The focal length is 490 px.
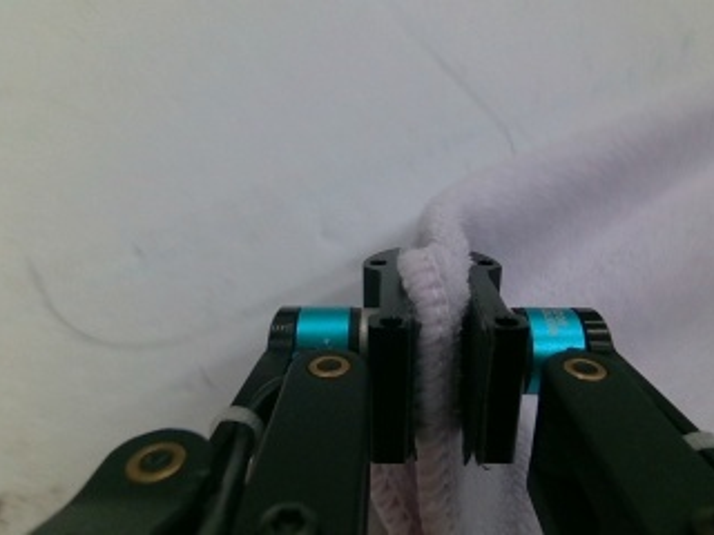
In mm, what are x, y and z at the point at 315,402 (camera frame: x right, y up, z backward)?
(-5, -18, -64)

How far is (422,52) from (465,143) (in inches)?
1.97

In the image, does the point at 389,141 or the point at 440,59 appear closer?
the point at 389,141

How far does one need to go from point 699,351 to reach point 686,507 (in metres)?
0.086

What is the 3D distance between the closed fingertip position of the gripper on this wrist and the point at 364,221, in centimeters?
3.4

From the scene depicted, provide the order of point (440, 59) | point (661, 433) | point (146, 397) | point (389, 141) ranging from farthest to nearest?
point (440, 59)
point (389, 141)
point (146, 397)
point (661, 433)

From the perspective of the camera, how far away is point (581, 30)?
208 millimetres

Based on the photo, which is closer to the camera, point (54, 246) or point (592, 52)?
point (54, 246)

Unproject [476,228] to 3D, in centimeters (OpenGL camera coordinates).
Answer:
(3.0, 1.0, -12.2)

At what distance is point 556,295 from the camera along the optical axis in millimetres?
116

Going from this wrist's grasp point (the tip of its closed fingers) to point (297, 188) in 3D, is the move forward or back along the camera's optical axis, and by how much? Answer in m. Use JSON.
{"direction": "forward", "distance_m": 0.029}

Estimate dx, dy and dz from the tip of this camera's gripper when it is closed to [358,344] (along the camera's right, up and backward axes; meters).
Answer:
(-0.015, -0.006, 0.029)

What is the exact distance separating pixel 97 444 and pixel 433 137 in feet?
0.415

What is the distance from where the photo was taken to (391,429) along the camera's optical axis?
0.081m

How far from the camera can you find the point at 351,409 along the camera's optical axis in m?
0.062

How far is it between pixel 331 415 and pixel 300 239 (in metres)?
0.077

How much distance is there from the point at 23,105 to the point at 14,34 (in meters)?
0.037

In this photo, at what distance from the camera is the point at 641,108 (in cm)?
18.1

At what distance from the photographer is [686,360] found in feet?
0.371

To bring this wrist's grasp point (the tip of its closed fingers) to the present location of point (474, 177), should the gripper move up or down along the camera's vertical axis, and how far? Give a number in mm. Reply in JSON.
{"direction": "up", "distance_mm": 35}

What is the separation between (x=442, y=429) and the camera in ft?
0.278

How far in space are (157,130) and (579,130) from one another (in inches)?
5.58

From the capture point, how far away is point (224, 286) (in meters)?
0.122

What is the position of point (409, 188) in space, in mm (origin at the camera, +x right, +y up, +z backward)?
(16, 24, -146)

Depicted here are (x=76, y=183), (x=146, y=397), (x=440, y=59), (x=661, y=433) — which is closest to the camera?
(x=661, y=433)

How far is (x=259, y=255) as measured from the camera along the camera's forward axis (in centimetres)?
12.8

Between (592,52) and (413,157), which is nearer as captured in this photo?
(413,157)
